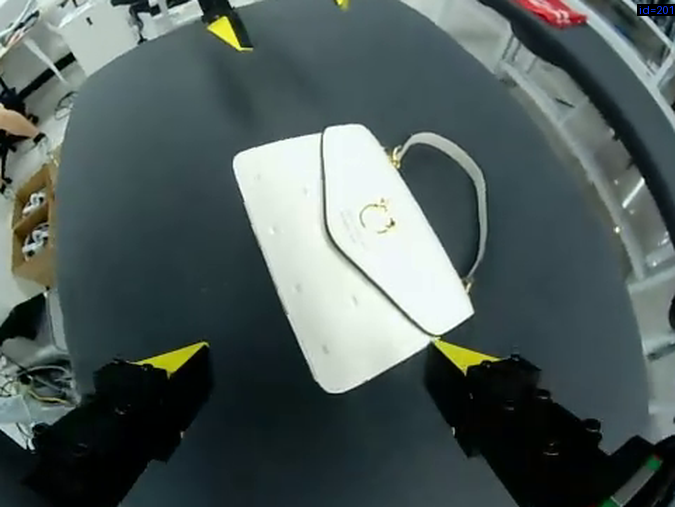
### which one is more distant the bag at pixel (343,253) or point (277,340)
point (277,340)

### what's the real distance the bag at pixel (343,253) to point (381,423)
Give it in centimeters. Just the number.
15.2

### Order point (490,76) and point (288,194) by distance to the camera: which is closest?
point (288,194)

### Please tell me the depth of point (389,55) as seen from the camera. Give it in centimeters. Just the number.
37.2

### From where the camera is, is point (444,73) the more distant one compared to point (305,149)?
Yes

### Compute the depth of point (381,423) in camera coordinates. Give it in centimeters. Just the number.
22.4

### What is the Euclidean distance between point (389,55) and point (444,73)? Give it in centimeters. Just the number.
8.8

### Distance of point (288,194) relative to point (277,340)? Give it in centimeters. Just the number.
12.1

